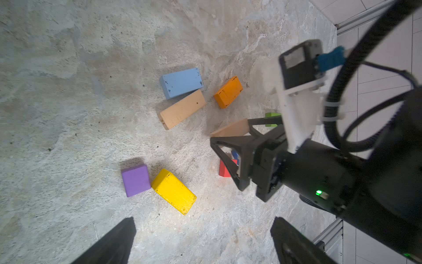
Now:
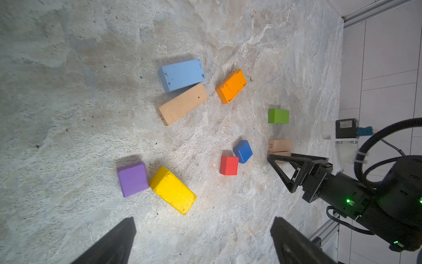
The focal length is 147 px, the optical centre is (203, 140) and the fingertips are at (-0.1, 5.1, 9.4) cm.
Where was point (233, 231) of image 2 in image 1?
[234, 233]
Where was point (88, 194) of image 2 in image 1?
[94, 194]
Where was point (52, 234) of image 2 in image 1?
[60, 232]
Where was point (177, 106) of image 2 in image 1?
[177, 111]
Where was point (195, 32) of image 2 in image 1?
[193, 44]
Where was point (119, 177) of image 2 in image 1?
[123, 178]
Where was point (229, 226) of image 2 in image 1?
[229, 227]
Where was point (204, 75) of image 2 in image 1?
[202, 82]
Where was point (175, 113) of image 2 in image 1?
[175, 118]
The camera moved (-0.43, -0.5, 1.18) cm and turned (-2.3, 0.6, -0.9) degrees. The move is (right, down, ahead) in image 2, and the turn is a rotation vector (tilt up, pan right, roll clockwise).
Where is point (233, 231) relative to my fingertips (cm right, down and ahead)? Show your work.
Same point in image 1: (234, 233)
Lens distortion: small
With the camera's turn undone = (234, 233) rotated by (2.3, -0.6, 0.9) degrees = (230, 225)
Shift in y = 225 − 231 = -6 px, too small to triangulate
Depth by eye ≈ 29.0 cm
Right of the camera ≈ 6.0 cm
Down from the camera ≈ 16.7 cm
Offset = (right, down, depth) − fingertips = (6.0, 16.7, 29.0) − (-0.1, 5.1, 9.4) = (6.1, 11.6, 19.6) cm
Between the fingers? no
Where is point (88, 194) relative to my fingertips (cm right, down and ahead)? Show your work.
Same point in image 1: (94, 194)
Lens distortion: small
With the camera's turn undone = (94, 194) rotated by (2.3, -0.6, 0.9) degrees = (92, 186)
Shift in y = 186 − 194 = -8 px, too small to triangulate
Depth by eye ≈ 16.1 cm
Right of the camera ≈ -12.5 cm
Down from the camera ≈ 5.4 cm
Offset = (right, down, depth) − fingertips = (-12.5, 5.4, 16.1) − (-0.1, 5.1, 9.4) = (-12.4, 0.3, 6.7) cm
Between the fingers? no
